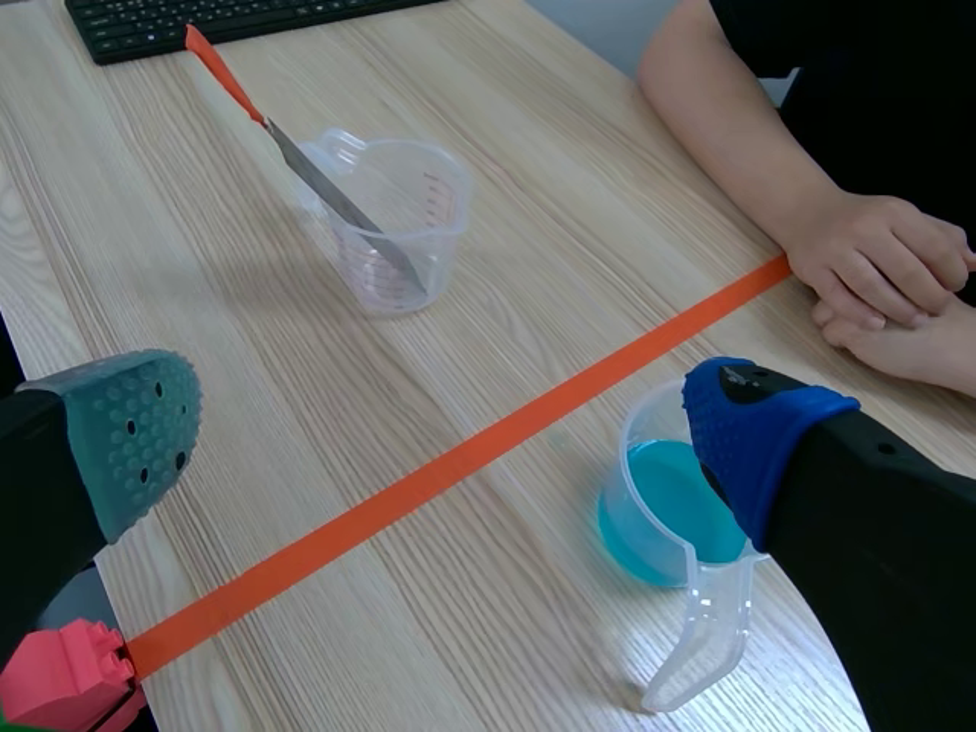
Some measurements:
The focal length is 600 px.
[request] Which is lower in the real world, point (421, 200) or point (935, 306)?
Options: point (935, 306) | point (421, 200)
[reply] point (421, 200)
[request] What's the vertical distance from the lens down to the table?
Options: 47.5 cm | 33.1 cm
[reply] 33.1 cm
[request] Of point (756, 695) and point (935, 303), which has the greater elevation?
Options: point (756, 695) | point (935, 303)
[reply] point (935, 303)
